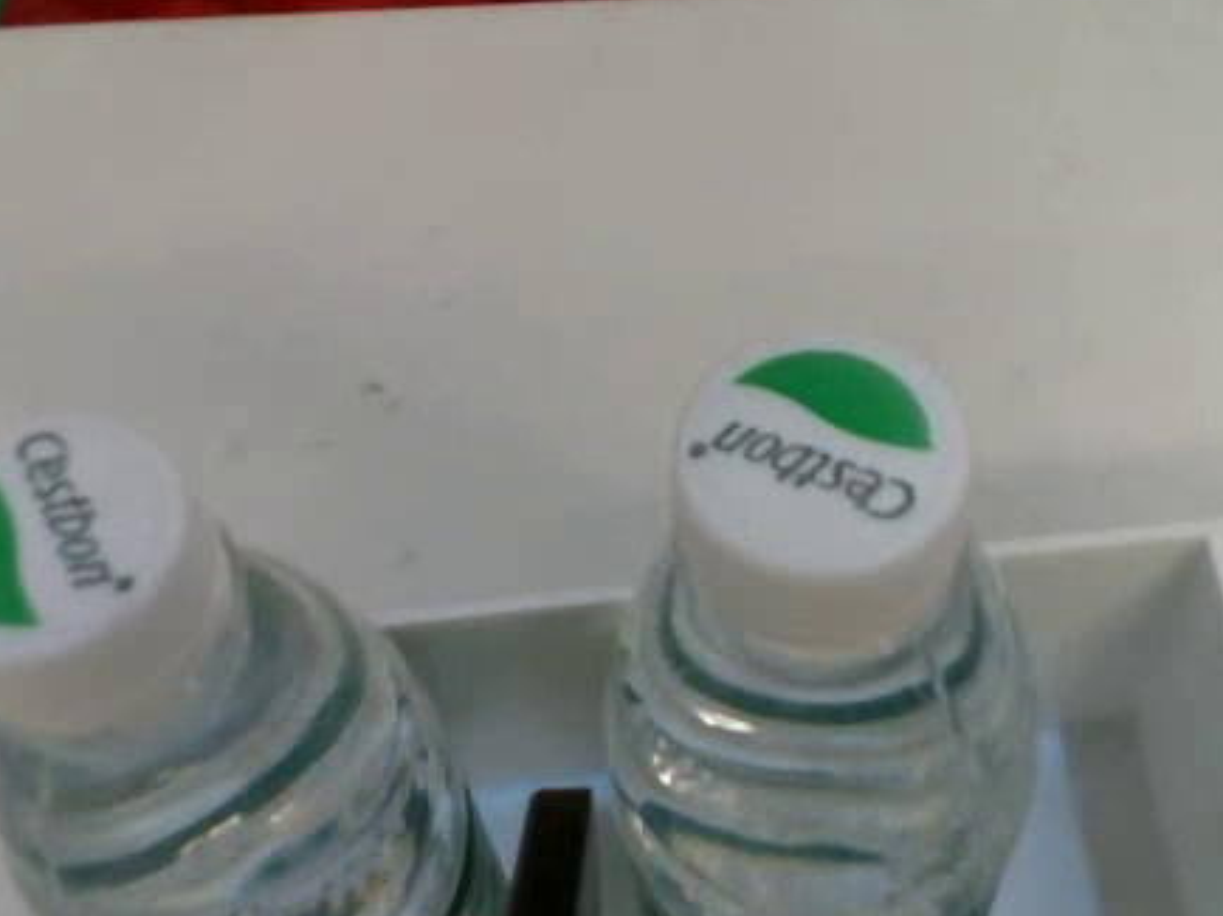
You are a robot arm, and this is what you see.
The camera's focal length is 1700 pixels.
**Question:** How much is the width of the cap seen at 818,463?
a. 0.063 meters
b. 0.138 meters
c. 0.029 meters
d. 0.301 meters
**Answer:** c

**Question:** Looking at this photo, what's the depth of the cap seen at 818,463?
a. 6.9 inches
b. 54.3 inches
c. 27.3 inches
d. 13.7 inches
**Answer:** a

